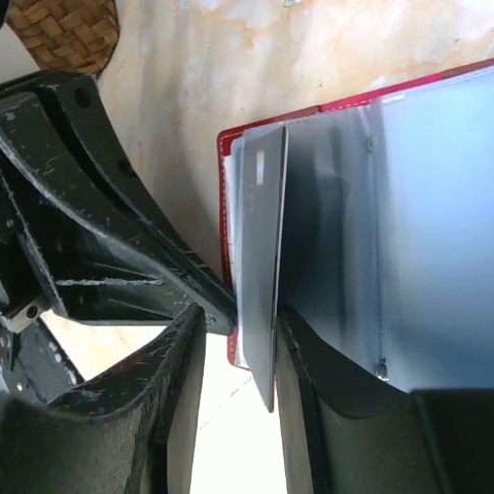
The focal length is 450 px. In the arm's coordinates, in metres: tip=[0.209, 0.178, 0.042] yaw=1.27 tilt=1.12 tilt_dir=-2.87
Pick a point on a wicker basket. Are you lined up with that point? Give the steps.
Wicker basket: at (65, 30)
Going straight down, the gripper lands at: (258, 309)
Offset right in the picture ≈ -0.145 m
Offset up in the picture ≈ 0.143 m
Picture right, in the arm's axes = (cos(yaw), sin(yaw)) = (cos(1.27), sin(1.27)) = (0.296, 0.955)
Picture up, in the arm's axes = (-sin(yaw), cos(yaw)) = (-0.955, 0.296)
Move = offset right × picture right + offset up × picture up = -0.145 × (0.296, 0.955) + 0.143 × (-0.955, 0.296) = (-0.179, -0.096) m
Goal = tip + move = (0.209, 0.178) + (-0.179, -0.096) = (0.030, 0.082) m
Length of the move = √((-0.179)² + (-0.096)²) = 0.203 m
Lined up (within 0.02 m)? 0.203 ≥ 0.02, so no
